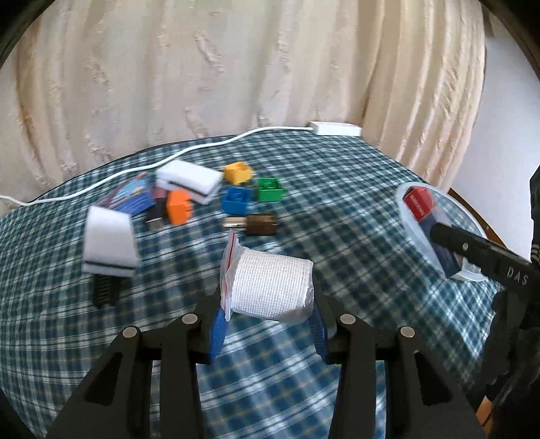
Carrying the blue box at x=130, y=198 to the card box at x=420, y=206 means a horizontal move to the right in the frame.
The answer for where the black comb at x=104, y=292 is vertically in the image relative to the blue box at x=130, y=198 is down.
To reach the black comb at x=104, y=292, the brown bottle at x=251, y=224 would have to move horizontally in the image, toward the left.
